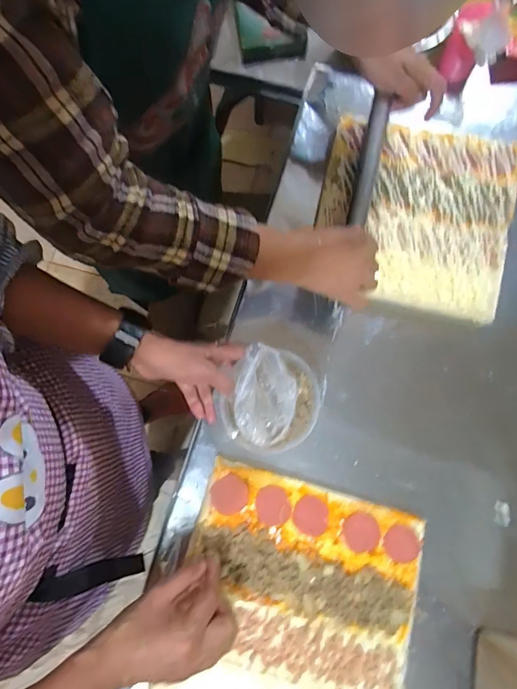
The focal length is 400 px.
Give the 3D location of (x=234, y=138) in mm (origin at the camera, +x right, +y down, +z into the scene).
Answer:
(-91, -769, 1435)

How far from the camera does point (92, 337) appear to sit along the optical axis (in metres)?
0.353

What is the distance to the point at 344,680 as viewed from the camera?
428 mm

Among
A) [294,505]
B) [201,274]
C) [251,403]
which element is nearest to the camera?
[201,274]

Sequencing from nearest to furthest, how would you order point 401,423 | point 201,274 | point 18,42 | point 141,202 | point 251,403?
point 18,42
point 141,202
point 201,274
point 251,403
point 401,423

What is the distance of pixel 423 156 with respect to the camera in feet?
1.775

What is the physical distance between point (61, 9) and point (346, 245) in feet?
0.984

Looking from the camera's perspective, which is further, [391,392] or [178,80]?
[391,392]

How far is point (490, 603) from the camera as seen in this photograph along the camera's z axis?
18.54 inches

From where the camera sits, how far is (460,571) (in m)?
0.471

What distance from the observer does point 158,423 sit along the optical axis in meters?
1.228

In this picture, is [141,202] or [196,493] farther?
[196,493]

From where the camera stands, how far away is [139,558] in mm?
536

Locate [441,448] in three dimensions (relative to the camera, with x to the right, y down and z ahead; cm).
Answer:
(23.0, 13.0, 51.2)

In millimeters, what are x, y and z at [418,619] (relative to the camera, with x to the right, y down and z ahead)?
(178, 306, 460)

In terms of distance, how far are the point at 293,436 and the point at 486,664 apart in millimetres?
303

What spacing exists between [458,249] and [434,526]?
0.350 meters

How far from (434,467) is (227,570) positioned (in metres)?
0.276

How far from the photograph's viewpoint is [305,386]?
464 mm

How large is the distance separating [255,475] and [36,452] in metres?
0.253

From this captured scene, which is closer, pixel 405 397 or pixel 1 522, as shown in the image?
pixel 1 522

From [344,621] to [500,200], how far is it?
21.52 inches

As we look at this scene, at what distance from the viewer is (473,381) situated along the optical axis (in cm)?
52.8
